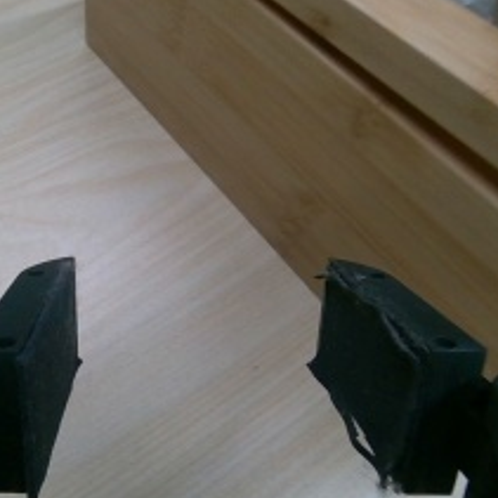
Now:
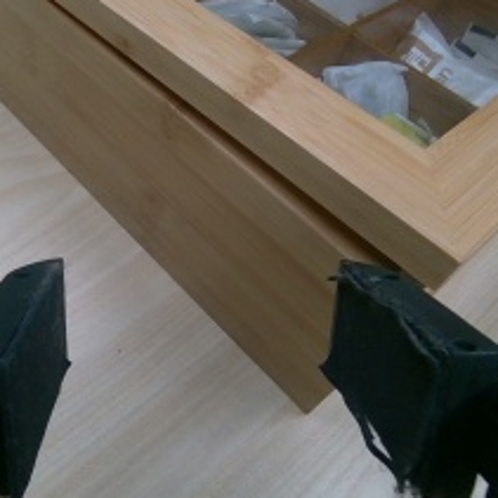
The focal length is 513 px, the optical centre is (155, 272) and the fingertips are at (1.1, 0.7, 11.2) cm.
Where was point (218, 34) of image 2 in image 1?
[447, 16]
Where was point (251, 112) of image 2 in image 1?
out of view
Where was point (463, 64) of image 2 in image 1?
out of view
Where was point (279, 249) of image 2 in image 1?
[490, 274]
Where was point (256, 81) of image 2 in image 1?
out of view
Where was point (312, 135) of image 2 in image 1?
out of view
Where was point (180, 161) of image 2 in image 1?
[367, 163]
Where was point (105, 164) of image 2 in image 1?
[249, 156]
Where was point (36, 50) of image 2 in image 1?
[184, 24]
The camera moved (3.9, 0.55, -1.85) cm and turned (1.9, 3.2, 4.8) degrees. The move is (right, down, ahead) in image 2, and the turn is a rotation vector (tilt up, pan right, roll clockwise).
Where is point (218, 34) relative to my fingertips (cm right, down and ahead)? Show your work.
In image 1: (447, 16)
Lens distortion: small
Corrected for the turn = (447, 16) rotated by (-1.9, -3.2, -4.8) degrees = (385, 22)
Parallax in x = 385 − 218 = 167 px
Pixels from centre = 385 − 155 = 230 px
Depth = (focal length × move right − pixels from centre × move ahead) ÷ parallax = (513 × 3.9 − 230 × (-1.85)) ÷ 167 = (2000.7 − (-425.5)) ÷ 167 = 2426.2 ÷ 167 = 14.5 cm
Right of the camera = (x − centre x) × depth ÷ focal length = (218 − 155) × 14.5 ÷ 513 = 1.8 cm
Down from the camera = (y − centre y) × depth ÷ focal length = (34 − 272) × 14.5 ÷ 513 = -6.7 cm
Offset = (right, down, depth) − fingertips = (1.8, -6.7, 14.5) − (1.1, 0.7, 11.2) = (0.7, -7.4, 3.3) cm
Would the fingertips close on that exact spot? no
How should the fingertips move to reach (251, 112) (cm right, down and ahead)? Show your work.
In image 1: out of view, so can't triangulate
Depth ≈ 12.5 cm
Right of the camera = (x − centre x) × depth ÷ focal length = (251 − 155) × 12.5 ÷ 513 = 2.3 cm
Down from the camera = (y − centre y) × depth ÷ focal length = (112 − 272) × 12.5 ÷ 513 = -3.9 cm
Offset = (right, down, depth) − fingertips = (2.3, -3.9, 12.5) − (1.1, 0.7, 11.2) = (1.2, -4.6, 1.3) cm
Would the fingertips close on that exact spot? no
